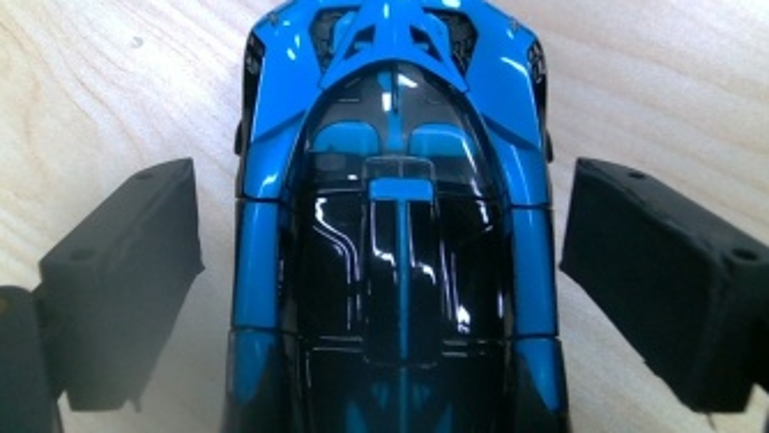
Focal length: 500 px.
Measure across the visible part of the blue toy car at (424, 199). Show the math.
Real span ≈ 5.8 cm
Endpoints: (238, 199), (549, 199)
Apparent span = 549 − 238 = 311 px
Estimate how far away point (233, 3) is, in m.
0.143
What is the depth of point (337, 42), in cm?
11.5
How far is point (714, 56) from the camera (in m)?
0.135
